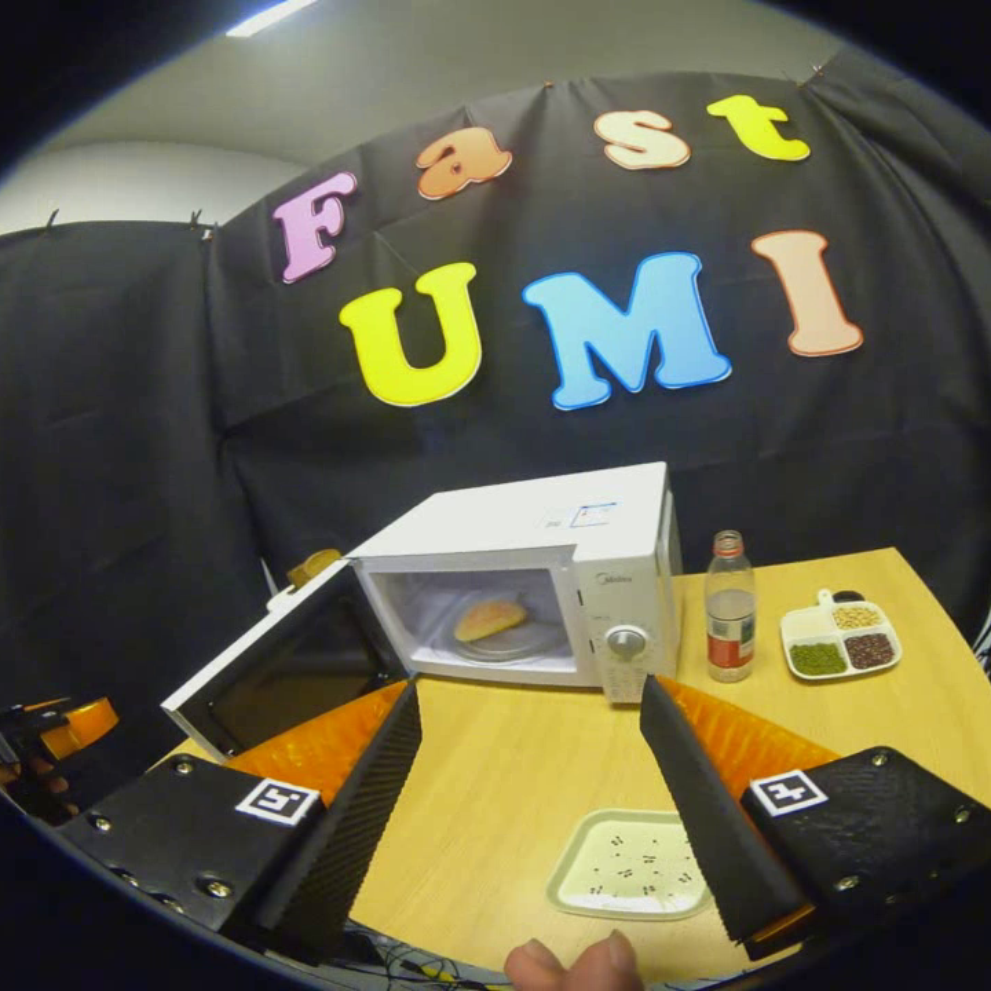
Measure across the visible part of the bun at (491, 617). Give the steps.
Real size ~ 11.2 cm
Endpoints: (455, 629), (522, 607)
Size in the image = sqrt((522 - 455)**2 + (629 - 607)**2) = 71 px
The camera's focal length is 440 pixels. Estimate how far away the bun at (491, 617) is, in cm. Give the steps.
Depth = focal length * real size / size in the image = 440 * 11.2 / 71 = 69.4 cm
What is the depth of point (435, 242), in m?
0.721
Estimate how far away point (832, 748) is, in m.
0.299
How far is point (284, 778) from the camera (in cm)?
7.2
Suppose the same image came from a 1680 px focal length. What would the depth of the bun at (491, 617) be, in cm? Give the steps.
Depth = focal length * real size / size in the image = 1680 * 11.2 / 71 = 265.0 cm
